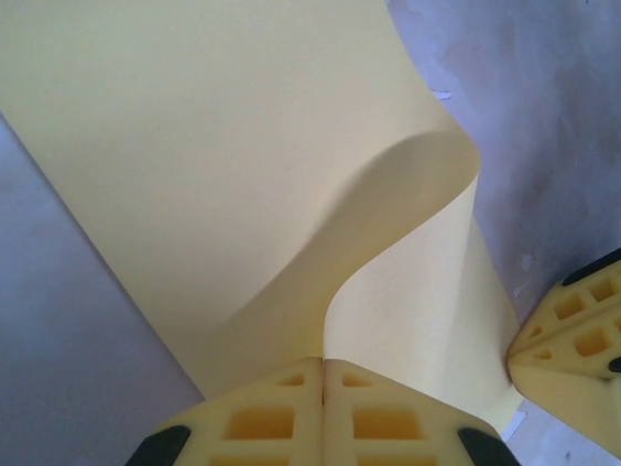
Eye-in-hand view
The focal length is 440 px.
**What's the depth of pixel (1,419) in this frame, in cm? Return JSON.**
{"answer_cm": 7.6}

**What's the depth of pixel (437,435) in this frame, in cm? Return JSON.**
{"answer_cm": 6.3}

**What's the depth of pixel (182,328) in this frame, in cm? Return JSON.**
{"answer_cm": 9.2}

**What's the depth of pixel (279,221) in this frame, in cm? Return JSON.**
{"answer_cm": 10.4}

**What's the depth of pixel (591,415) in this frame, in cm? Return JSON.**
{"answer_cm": 12.6}

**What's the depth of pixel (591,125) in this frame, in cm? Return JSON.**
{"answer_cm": 18.2}

